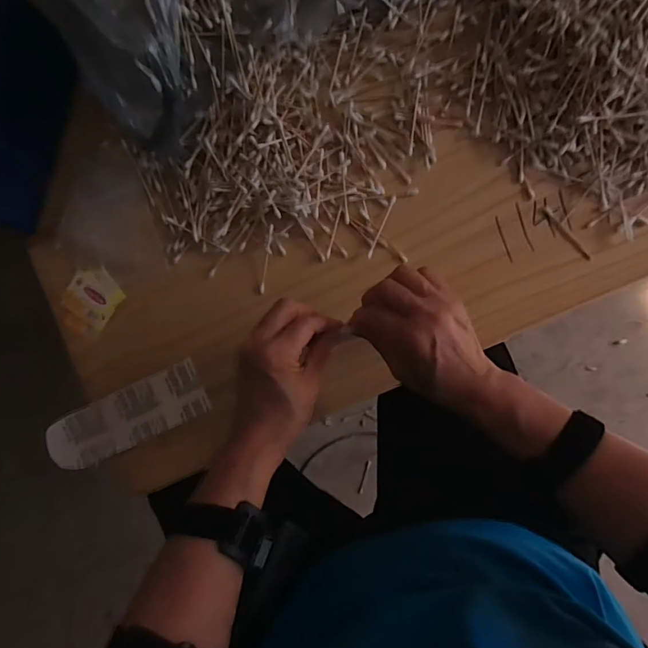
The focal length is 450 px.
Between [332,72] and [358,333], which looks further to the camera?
[332,72]

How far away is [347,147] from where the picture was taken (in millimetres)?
467

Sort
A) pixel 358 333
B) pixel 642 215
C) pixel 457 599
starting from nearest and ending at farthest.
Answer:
pixel 457 599 → pixel 358 333 → pixel 642 215

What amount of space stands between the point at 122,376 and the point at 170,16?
1.083ft

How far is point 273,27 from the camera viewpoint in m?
0.428

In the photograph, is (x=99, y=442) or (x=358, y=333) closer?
(x=358, y=333)

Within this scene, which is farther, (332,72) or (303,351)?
(332,72)

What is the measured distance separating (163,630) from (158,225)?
0.361m

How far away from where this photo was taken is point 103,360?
471 millimetres

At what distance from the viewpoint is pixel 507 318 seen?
46.4 centimetres

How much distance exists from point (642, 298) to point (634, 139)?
59.8 cm

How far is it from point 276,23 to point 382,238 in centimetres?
22.2

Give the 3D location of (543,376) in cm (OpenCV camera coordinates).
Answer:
(44.3, 10.7, 93.1)

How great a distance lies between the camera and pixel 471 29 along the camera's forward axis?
46.4 cm

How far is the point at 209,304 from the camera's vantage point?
1.541ft

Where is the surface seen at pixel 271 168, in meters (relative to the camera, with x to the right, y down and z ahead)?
(-0.053, -0.154, 0.455)

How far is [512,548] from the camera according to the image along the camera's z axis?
387 mm

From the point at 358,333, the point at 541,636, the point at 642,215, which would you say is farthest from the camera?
the point at 642,215

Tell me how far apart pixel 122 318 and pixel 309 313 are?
22.8 cm

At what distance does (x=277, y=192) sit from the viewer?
45.7 centimetres

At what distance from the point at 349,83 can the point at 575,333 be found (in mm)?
722

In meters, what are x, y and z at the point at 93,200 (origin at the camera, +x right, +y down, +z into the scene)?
(-0.244, -0.130, 0.474)

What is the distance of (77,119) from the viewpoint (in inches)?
18.23
